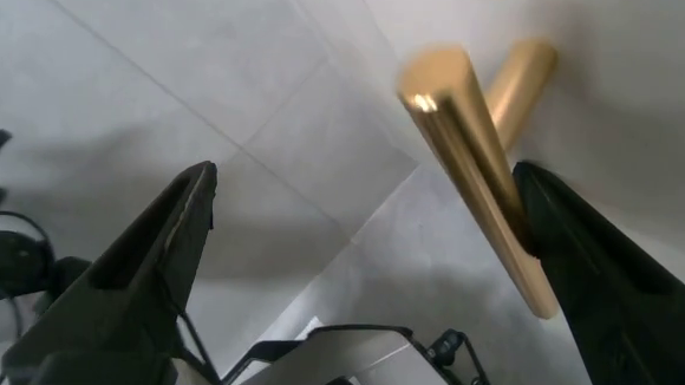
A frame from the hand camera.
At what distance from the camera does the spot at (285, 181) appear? 28.0 inches
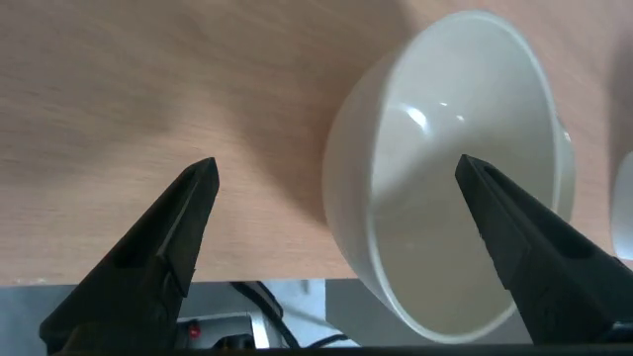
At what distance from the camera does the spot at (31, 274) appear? 4.1 inches
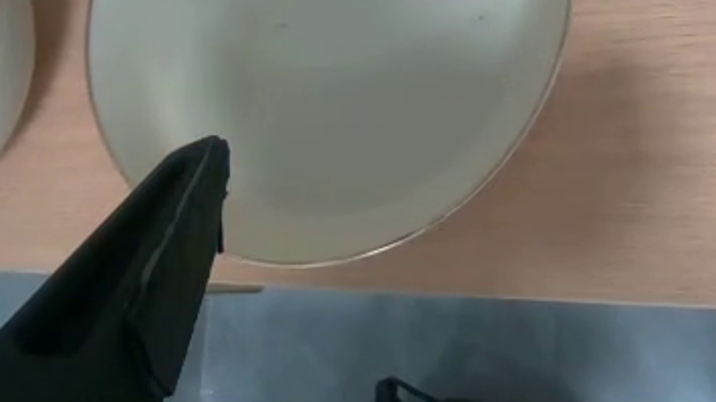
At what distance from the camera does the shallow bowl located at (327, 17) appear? 8.9 inches
